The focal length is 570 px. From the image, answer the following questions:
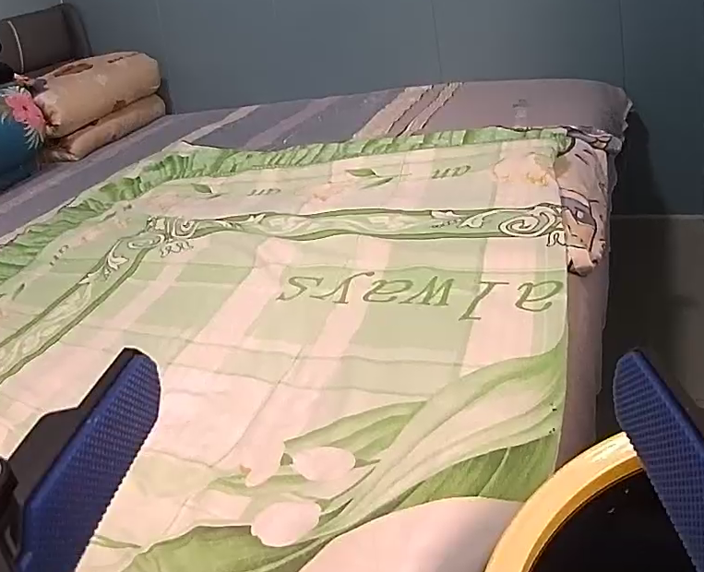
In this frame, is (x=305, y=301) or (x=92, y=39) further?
(x=92, y=39)

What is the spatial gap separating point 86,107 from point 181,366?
5.284ft

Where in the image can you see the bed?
(478,106)

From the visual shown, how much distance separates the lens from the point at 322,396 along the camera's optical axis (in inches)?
20.88

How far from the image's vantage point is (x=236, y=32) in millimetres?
2002

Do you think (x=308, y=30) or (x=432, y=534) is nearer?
(x=432, y=534)

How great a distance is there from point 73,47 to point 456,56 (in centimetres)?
185.3

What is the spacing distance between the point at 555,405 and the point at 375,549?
20.8cm

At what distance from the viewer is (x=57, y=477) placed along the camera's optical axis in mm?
80

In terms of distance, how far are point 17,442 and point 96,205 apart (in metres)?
0.841

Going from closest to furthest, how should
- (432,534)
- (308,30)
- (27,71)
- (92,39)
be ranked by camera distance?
1. (432,534)
2. (308,30)
3. (27,71)
4. (92,39)

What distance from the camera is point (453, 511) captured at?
38.3cm

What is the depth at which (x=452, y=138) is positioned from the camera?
1.054 meters

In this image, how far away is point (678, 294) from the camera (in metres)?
1.291

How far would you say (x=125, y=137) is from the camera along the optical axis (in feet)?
6.725

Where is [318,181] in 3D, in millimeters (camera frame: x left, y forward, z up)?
(62, 1030, 191)

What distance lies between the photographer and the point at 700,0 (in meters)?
1.269

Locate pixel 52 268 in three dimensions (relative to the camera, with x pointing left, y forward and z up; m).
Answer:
(0.550, 0.940, 0.012)
